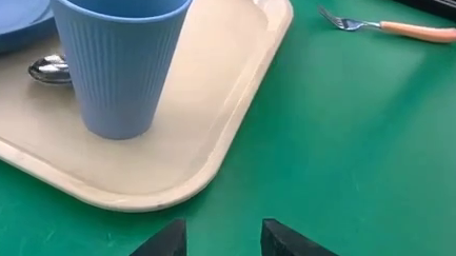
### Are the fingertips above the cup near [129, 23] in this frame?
Nope.

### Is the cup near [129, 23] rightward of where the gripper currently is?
Nope.

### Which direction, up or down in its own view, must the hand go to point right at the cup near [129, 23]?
up

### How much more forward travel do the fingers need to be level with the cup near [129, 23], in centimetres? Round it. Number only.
9

